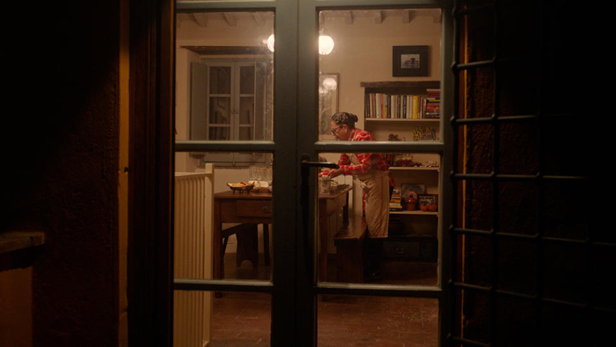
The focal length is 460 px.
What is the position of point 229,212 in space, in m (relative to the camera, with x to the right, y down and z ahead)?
(-0.66, 0.33, 3.86)

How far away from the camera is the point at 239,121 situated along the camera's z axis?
245 inches

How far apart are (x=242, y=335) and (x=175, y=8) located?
2355mm

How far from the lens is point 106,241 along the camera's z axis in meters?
1.46

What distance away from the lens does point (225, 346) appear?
9.89 ft

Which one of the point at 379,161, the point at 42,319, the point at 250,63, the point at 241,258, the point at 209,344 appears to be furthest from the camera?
the point at 250,63

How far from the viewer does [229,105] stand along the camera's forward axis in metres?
6.30

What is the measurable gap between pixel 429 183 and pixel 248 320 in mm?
3628

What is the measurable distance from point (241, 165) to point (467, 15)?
5.01 meters

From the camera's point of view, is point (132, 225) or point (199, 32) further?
point (199, 32)

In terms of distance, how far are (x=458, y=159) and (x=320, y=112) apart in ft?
16.9

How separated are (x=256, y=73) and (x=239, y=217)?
3.01m

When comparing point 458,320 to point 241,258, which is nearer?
point 458,320

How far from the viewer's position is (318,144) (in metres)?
1.64

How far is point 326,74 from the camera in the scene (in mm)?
6387

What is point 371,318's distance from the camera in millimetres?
3625

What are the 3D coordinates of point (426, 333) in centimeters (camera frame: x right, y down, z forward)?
(84, 113, 325)

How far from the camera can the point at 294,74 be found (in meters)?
1.64

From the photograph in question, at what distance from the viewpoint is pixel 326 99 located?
21.0 feet

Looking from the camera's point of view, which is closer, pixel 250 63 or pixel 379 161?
pixel 379 161

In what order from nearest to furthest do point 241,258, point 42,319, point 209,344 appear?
1. point 42,319
2. point 209,344
3. point 241,258

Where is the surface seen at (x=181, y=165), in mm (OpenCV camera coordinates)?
(-1691, -107, 6152)

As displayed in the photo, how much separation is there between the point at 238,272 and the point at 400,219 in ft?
8.03
